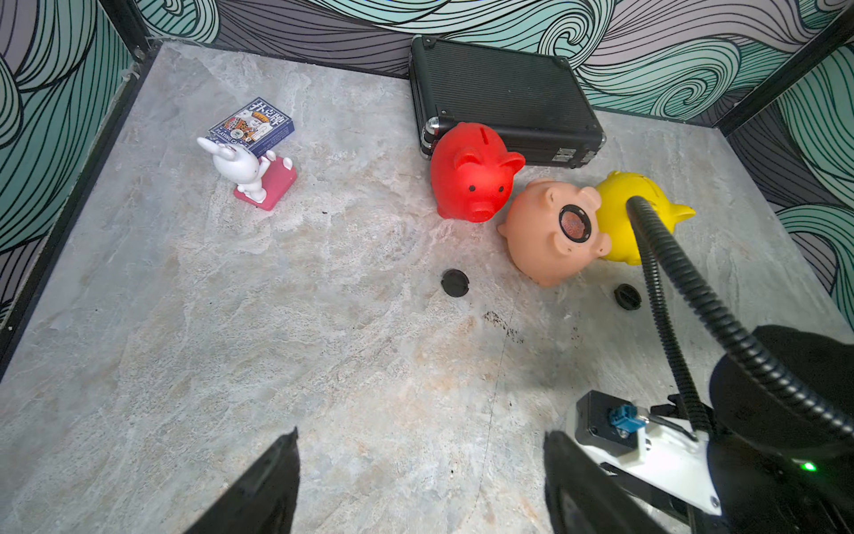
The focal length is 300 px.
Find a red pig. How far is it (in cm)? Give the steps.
Position in the image: (472, 181)
Edge pixels: (432, 156), (510, 194)
Size in the image = sqrt((510 - 432)^2 + (194 - 156)^2) = 87 px
Physical size: about 11.1 cm
Depth = focal length * physical size / size in the image = 300 * 11.1 / 87 = 38.3 cm
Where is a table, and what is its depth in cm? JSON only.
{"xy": [232, 345], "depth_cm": 31.0}
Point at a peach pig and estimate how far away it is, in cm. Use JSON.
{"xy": [550, 236], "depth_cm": 33.9}
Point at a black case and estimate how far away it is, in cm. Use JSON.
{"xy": [499, 87], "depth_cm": 45.6}
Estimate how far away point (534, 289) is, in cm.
39.8
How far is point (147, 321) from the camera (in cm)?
30.6
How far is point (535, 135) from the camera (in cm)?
43.7
